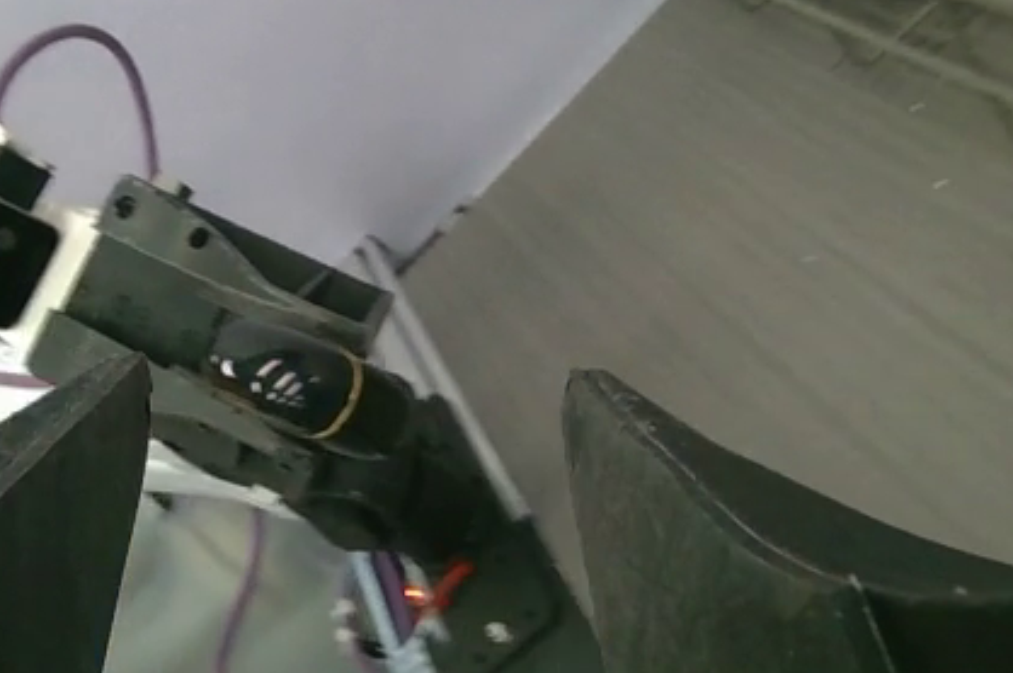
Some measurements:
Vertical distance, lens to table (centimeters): 43.9
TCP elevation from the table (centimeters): 35.2
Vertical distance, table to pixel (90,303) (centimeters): 32.7
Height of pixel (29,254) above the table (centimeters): 34.7
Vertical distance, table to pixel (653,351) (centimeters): 0.0
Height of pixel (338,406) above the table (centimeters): 31.4
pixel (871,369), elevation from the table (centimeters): 0.0
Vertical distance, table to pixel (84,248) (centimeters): 33.4
